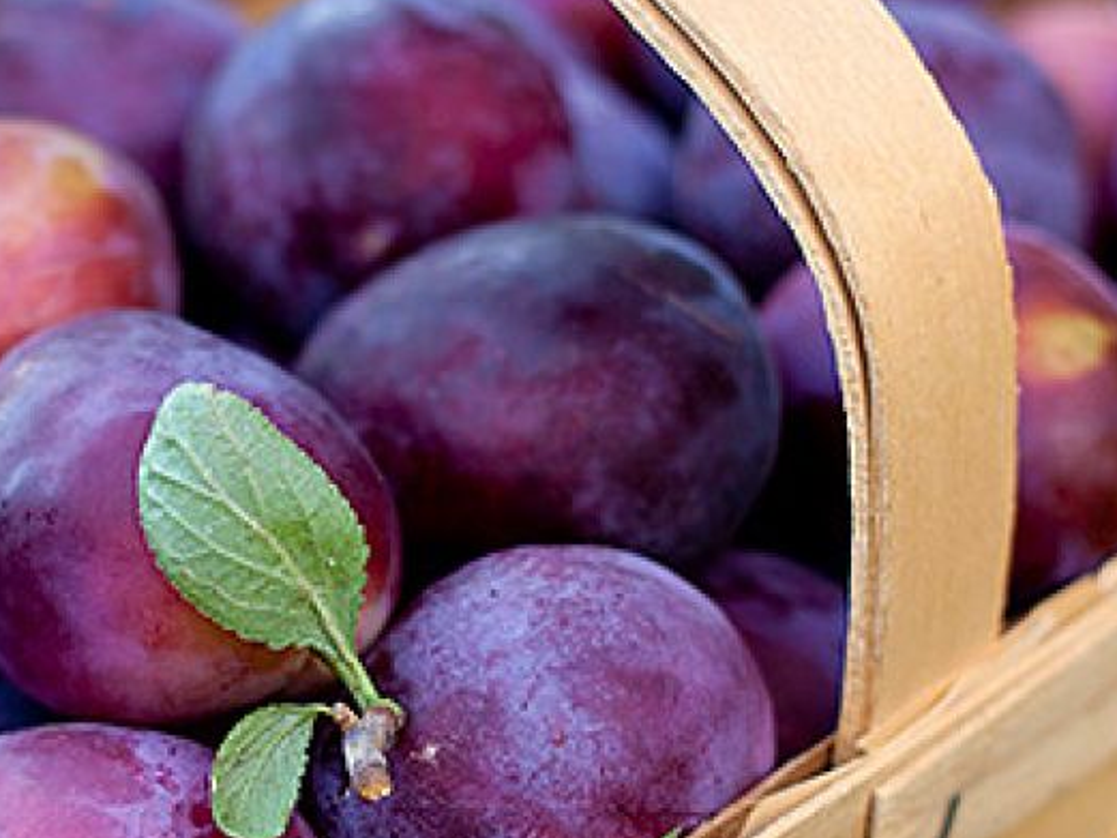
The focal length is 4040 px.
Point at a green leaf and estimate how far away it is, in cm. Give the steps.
Position in the image: (251, 524)
Endpoints: (164, 397), (350, 659)
Size in the image = √((350 - 164)² + (659 - 397)²) = 321 px
Real size ≈ 3.3 cm
Depth = focal length · real size / size in the image = 4040 · 3.3 / 321 = 41.5 cm
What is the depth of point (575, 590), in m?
0.436
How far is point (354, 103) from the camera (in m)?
0.509
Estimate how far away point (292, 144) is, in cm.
51.0
